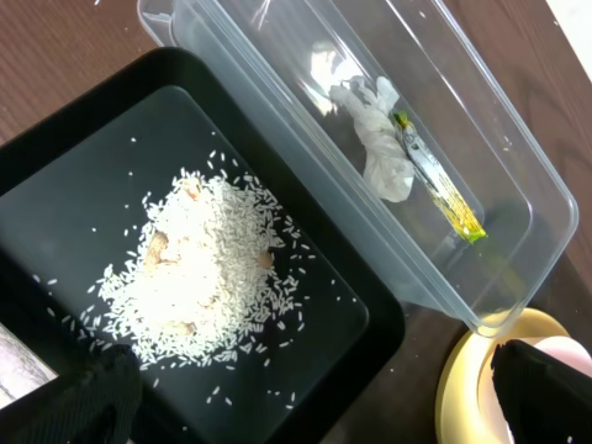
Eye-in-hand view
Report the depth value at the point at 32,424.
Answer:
63mm.
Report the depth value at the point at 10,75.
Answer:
264mm.
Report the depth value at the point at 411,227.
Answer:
346mm.
